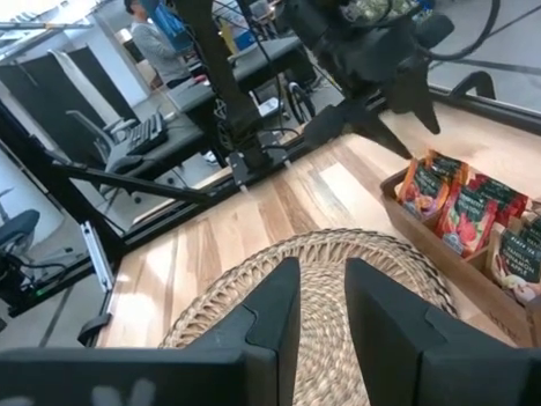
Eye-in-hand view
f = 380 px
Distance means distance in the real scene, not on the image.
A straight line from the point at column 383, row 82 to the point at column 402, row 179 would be 134 millimeters long.
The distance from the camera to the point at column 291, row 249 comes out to 546 millimeters.
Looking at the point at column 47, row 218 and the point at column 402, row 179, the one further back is the point at column 47, row 218.
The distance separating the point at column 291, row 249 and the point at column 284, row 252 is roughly 11 millimeters.
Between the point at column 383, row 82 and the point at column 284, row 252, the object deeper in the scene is the point at column 284, row 252.
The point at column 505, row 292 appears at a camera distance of 292 millimeters.
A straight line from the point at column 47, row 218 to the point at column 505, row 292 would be 3969 millimeters long.
